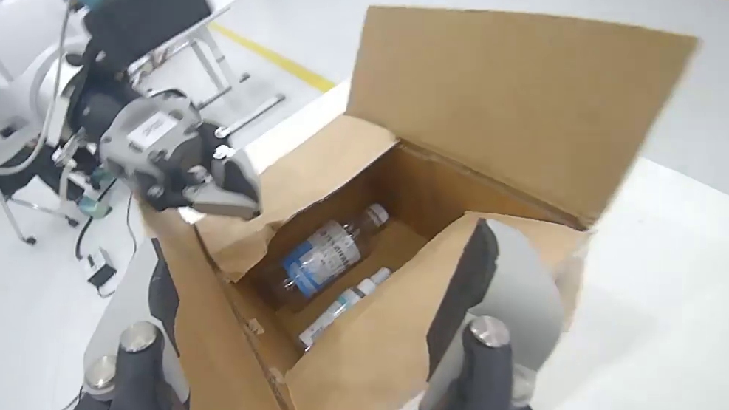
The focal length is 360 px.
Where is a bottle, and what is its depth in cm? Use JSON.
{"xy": [336, 247], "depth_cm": 43.3}
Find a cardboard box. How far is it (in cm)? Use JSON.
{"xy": [516, 119], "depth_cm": 25.6}
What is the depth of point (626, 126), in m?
0.20
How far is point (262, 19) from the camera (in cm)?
343.8
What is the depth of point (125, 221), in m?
2.08
